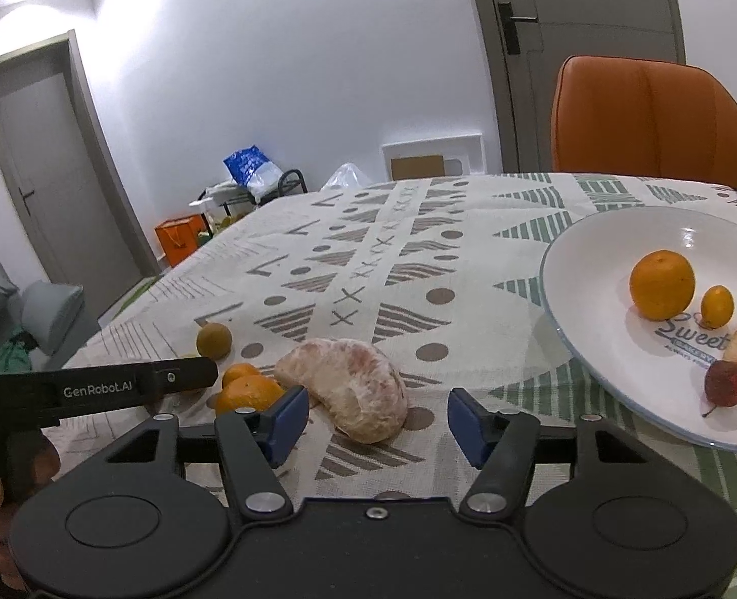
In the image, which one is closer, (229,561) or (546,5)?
(229,561)

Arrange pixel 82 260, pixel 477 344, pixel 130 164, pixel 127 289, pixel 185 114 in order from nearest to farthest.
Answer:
1. pixel 477 344
2. pixel 185 114
3. pixel 82 260
4. pixel 130 164
5. pixel 127 289

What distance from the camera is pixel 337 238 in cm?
37.4

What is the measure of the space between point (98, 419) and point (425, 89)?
1.627 metres

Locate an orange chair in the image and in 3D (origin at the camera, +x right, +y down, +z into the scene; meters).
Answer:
(655,121), at (0.531, -0.335, 0.492)

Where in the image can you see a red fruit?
(726, 382)

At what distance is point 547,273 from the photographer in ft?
0.601

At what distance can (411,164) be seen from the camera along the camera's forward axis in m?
1.602

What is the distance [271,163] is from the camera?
6.080 ft

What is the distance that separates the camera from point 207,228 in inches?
81.60

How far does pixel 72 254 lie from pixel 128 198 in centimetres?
58.3

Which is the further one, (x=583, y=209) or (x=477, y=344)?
(x=583, y=209)

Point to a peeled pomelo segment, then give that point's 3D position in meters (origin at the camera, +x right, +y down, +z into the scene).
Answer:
(346,389), at (-0.011, 0.045, 0.187)

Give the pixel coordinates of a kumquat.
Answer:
[717,307]

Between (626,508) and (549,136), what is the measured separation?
165.0cm

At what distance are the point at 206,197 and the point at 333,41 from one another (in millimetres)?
1077

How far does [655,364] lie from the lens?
0.500 ft

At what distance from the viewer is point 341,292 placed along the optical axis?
0.886ft

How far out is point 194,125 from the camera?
6.207 ft

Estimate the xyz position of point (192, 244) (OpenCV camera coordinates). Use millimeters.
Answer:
(-1156, -365, 2274)

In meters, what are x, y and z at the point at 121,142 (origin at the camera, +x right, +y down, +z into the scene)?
(-1.756, -1.112, 2.081)

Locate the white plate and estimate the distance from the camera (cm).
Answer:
(559, 298), 17.3 cm
